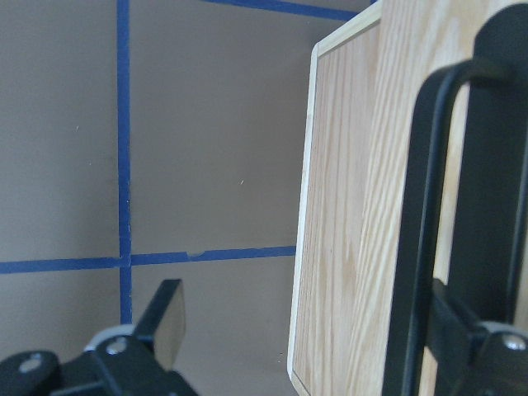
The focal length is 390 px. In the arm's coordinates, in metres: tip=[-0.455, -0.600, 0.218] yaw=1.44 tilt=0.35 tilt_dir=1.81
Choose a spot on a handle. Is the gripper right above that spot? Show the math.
Handle: at (412, 205)
Where the gripper would land: (215, 220)
Gap right in the image ≈ 0.031 m
Gap up in the image ≈ 0.036 m
Image right, in the arm's axes = (cos(yaw), sin(yaw)) = (cos(1.44), sin(1.44)) = (0.130, 0.991)
Image up, in the arm's axes = (-sin(yaw), cos(yaw)) = (-0.991, 0.130)
Move = gap right * image right + gap up * image up = 0.031 * (0.130, 0.991) + 0.036 * (-0.991, 0.130) = (-0.032, 0.035) m
Target = tip + move = (-0.455, -0.600) + (-0.032, 0.035) = (-0.487, -0.565) m
Length of the move = sqrt((-0.032)^2 + 0.035^2) = 0.047 m
Lined up (within 0.02 m)? 0.047 >= 0.02, so no
